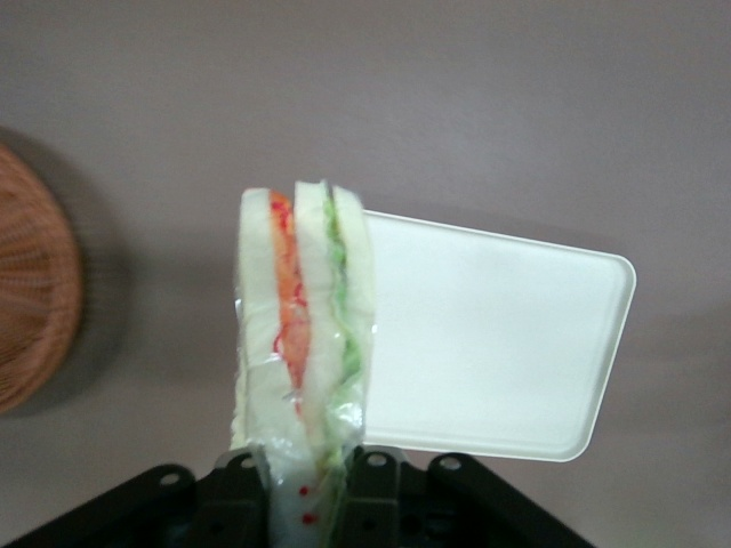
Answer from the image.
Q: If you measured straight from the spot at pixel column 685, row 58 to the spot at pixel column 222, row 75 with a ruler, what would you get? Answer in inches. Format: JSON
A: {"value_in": 19.4}
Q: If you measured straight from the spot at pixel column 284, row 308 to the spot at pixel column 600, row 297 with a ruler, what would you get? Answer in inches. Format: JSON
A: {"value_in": 19.5}
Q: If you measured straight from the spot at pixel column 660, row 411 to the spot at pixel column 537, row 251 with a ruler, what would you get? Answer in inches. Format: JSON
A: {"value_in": 10.9}
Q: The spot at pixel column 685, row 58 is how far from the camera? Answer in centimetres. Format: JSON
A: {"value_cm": 48.0}
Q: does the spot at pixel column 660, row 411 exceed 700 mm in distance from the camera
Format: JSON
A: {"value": false}
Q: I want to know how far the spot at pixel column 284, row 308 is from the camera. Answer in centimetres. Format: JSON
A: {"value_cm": 12.4}
